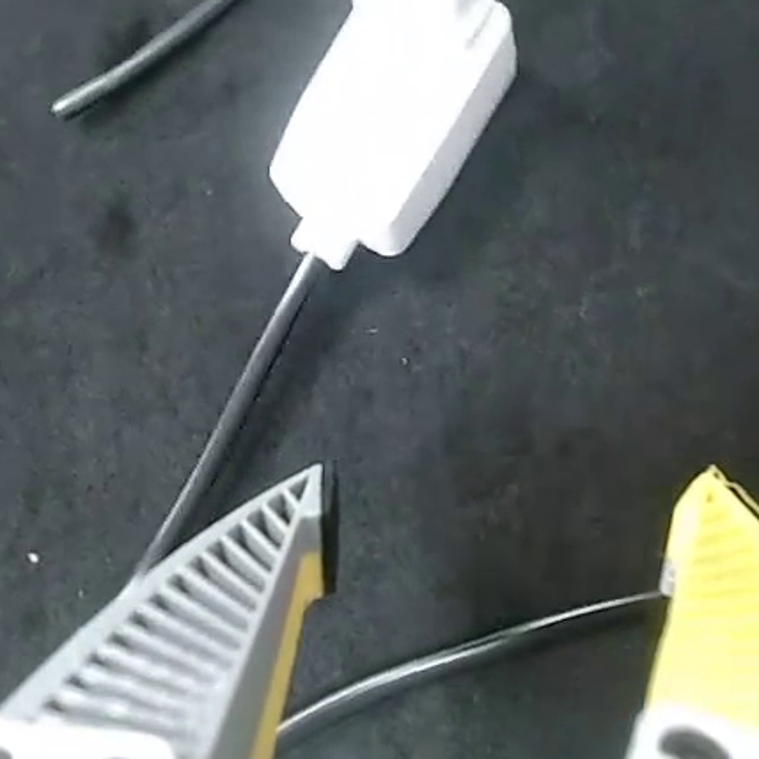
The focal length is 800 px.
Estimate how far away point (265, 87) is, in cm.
18.0
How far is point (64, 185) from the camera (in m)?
0.19
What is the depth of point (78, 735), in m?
0.07
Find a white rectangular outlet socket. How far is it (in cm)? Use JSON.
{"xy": [398, 96], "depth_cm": 14.6}
